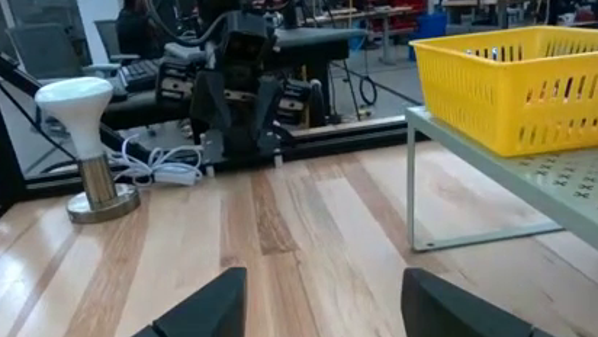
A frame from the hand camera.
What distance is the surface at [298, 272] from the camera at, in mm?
approximately 445 millimeters

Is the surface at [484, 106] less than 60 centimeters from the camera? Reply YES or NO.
YES

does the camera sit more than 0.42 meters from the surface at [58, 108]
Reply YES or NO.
YES

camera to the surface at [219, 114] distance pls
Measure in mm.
approximately 530 millimeters

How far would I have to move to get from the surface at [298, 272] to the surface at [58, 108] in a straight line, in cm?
approximately 35.6 centimeters

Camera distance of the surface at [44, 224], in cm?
approximately 61.7 centimeters

